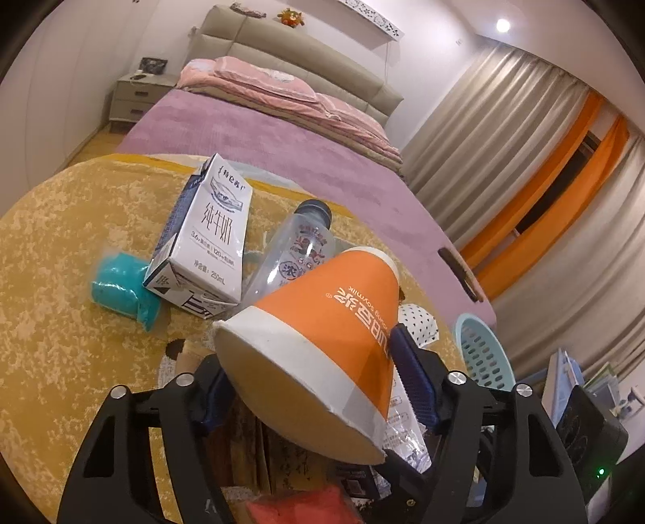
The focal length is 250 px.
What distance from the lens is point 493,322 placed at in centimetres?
109.1

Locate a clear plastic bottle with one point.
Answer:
[298, 246]

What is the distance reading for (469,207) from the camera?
174.8 cm

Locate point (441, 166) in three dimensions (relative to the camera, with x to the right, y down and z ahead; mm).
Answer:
(1119, -957, 2009)

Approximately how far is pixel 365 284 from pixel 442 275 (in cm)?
96.8

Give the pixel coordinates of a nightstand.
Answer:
(137,97)

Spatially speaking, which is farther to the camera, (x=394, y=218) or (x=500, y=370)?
(x=394, y=218)

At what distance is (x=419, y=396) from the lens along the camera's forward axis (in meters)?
0.075

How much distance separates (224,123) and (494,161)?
1980 mm

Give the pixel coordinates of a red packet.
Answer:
(302, 506)

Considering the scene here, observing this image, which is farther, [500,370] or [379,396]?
[500,370]

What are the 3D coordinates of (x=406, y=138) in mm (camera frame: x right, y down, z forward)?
(929, -1449, 2391)

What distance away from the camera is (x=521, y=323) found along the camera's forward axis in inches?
52.65

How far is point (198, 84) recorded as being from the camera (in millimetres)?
913

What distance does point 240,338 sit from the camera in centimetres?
6.9

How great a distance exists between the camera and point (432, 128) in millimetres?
2118

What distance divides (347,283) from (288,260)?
69 mm

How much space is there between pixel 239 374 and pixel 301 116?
60.15 inches

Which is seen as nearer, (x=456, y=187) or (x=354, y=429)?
(x=354, y=429)

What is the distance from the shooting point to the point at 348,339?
0.283 feet

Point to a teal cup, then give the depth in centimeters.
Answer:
(121, 286), 11.2 centimeters
